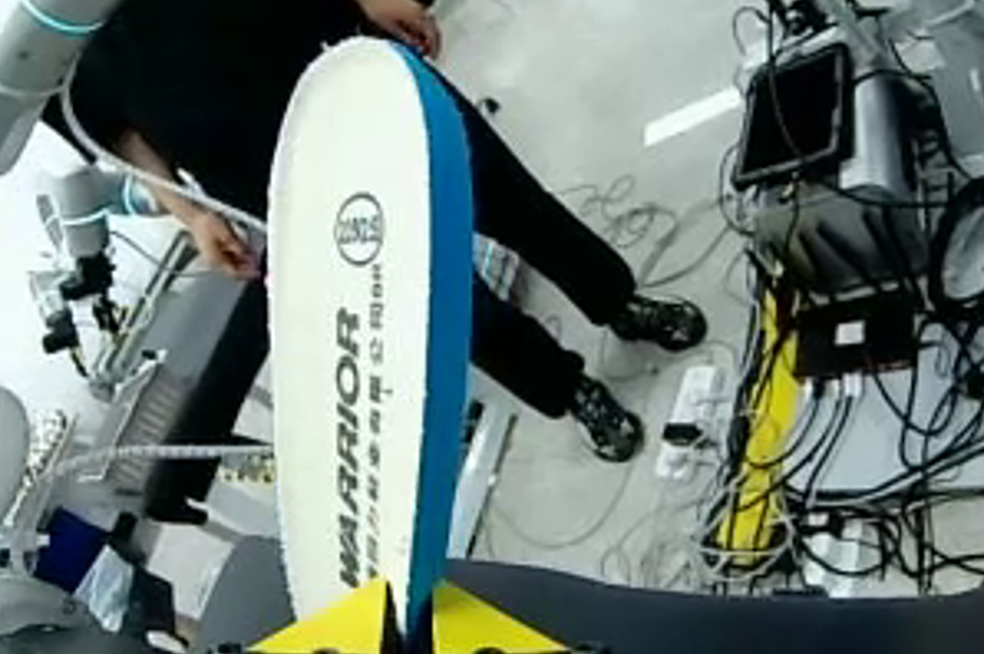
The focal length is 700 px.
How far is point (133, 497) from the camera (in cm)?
118.5
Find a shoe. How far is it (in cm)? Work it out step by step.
Pixel: (609, 424)
Edges: (575, 394), (636, 455)
Apparent span = √((636 - 575)² + (455 - 394)²) = 86 px
Actual span ≈ 17.9 cm
Distance from the camera = focal length × actual span / apparent span = 700 × 17.9 / 86 = 145.7 cm
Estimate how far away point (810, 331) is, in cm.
98.9
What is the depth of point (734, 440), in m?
1.110
